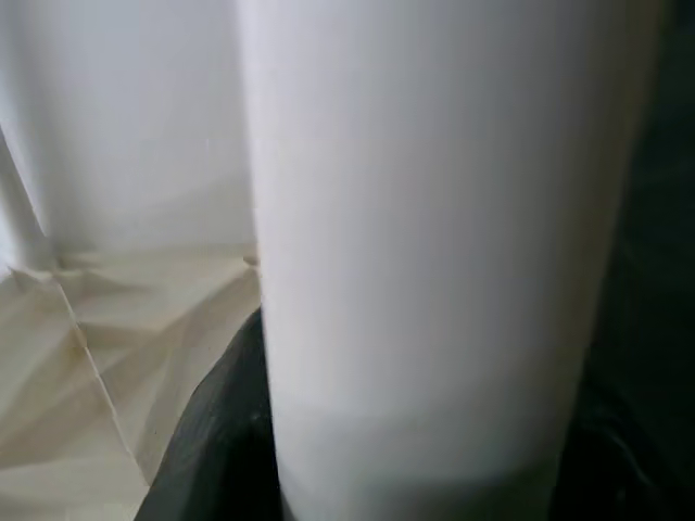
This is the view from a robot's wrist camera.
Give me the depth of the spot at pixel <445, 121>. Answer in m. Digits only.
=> 0.047
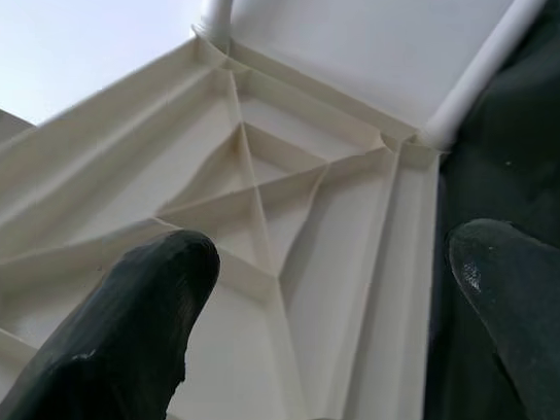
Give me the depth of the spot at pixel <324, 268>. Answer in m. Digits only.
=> 0.345
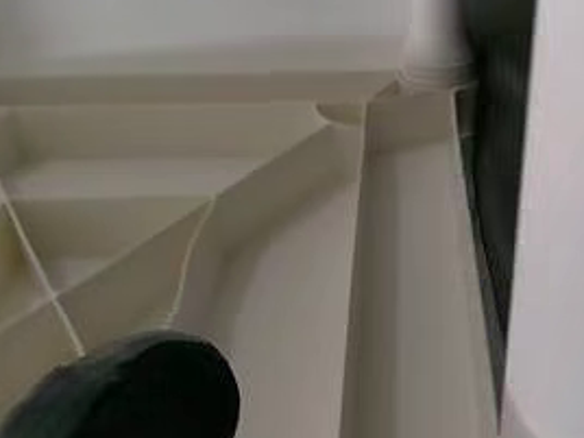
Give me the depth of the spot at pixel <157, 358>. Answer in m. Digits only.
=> 0.087
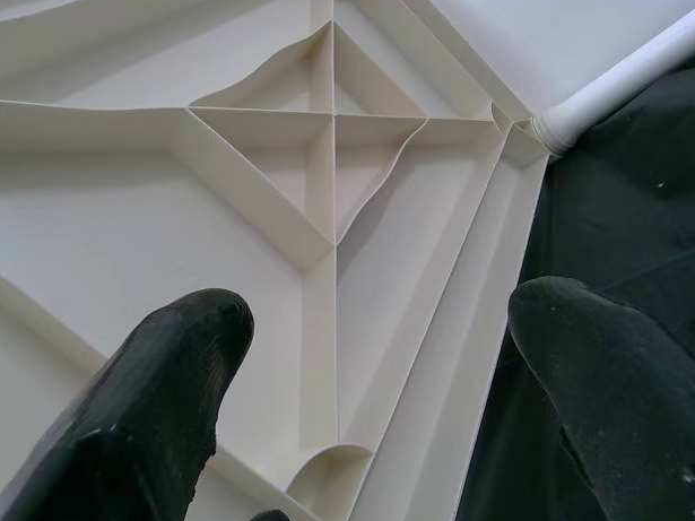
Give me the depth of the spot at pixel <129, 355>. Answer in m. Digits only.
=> 0.068
